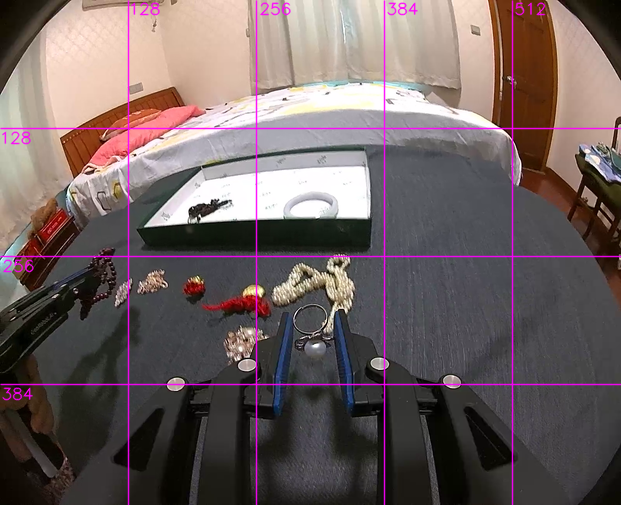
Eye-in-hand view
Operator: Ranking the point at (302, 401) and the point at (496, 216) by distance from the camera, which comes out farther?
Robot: The point at (496, 216).
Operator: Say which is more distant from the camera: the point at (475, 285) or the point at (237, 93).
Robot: The point at (237, 93).
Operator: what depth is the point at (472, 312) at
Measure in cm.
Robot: About 16.5 cm.
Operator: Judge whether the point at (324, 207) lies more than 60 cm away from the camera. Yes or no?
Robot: No.
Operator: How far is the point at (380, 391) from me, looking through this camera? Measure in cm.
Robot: About 6.6 cm.
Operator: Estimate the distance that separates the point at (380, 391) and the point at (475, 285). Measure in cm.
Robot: About 17.6 cm.
